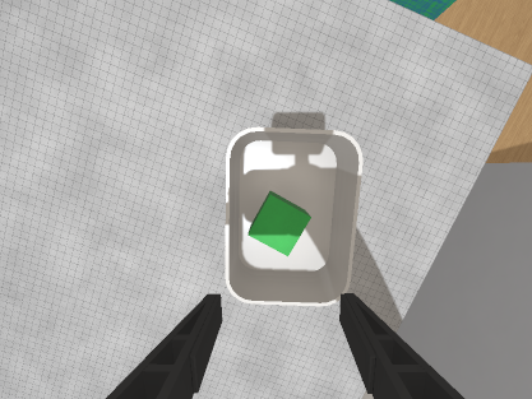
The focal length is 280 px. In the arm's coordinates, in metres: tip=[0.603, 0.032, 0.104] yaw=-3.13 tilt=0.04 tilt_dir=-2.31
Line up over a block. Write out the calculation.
Block: pixel (278, 223)
Going straight down, the gripper lands at: (273, 221)
Offset right in the picture ≈ 0.005 m
Offset up in the picture ≈ -0.002 m
Picture right, in the arm's axes = (cos(yaw), sin(yaw)) = (cos(-3.13), sin(-3.13)) = (-1.000, -0.012)
Picture up, in the arm's axes = (-sin(yaw), cos(yaw)) = (0.012, -1.000)
Move = offset right × picture right + offset up × picture up = 0.005 × (-1.000, -0.012) + (-0.002) × (0.012, -1.000) = (-0.005, 0.002) m
New position = tip + move = (0.603, 0.032) + (-0.005, 0.002) = (0.598, 0.034) m
Distance to move = √((-0.005)² + 0.002²) = 0.005 m
Lined up before moving (within 0.02 m)? 0.005 < 0.02, so yes
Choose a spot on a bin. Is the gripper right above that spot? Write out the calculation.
Bin: pixel (305, 186)
Going straight down, the gripper lands at: (273, 221)
Offset right in the picture ≈ 0.039 m
Offset up in the picture ≈ 0.033 m
Picture right, in the arm's axes = (cos(yaw), sin(yaw)) = (cos(-3.13), sin(-3.13)) = (-1.000, -0.012)
Picture up, in the arm's axes = (-sin(yaw), cos(yaw)) = (0.012, -1.000)
Move = offset right × picture right + offset up × picture up = 0.039 × (-1.000, -0.012) + 0.033 × (0.012, -1.000) = (-0.039, -0.033) m
New position = tip + move = (0.603, 0.032) + (-0.039, -0.033) = (0.564, -0.001) m
Distance to move = √((-0.039)² + (-0.033)²) = 0.051 m
Lined up (within 0.02 m)? 0.051 ≥ 0.02, so no
